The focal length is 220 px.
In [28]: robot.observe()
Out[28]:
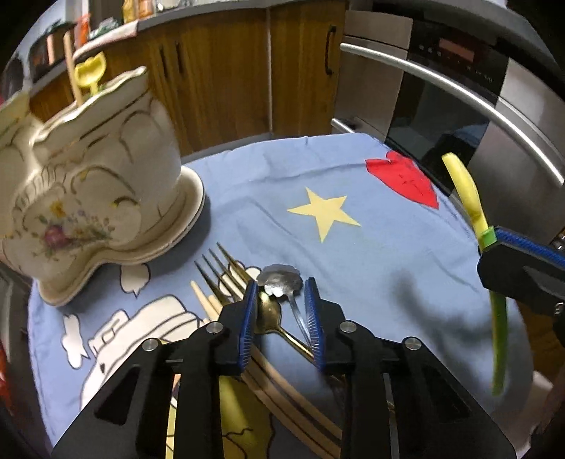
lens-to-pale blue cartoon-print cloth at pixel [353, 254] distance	5.7 inches
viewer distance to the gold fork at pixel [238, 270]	5.4 inches
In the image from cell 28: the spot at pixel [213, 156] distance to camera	8.2 inches
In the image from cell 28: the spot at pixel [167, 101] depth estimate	26.8 inches
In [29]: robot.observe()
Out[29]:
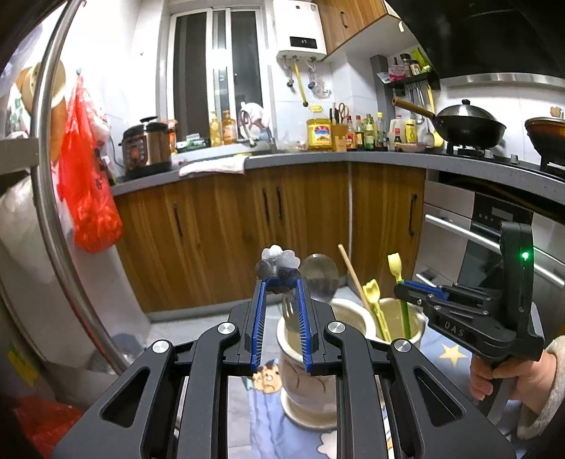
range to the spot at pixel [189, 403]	1.7 inches
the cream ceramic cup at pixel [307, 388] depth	5.9 inches
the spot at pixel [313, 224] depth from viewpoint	41.9 inches
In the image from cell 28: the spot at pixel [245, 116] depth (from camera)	35.9 inches
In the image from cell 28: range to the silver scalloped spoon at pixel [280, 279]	5.1 inches
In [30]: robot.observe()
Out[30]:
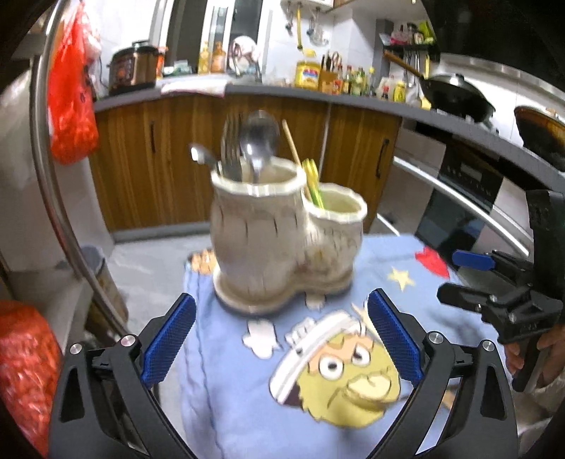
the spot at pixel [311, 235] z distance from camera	8.3 inches
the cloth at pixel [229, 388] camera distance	6.3 inches
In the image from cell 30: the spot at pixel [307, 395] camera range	6.4 inches
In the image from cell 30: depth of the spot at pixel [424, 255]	14.1 inches
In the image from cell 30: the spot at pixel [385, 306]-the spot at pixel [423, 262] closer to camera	the spot at pixel [385, 306]
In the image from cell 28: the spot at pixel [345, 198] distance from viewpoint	6.9 inches
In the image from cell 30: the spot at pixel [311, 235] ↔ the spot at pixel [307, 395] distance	6.3 inches
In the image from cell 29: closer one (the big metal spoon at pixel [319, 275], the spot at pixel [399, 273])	the big metal spoon at pixel [319, 275]
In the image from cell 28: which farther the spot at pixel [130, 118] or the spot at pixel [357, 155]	the spot at pixel [357, 155]
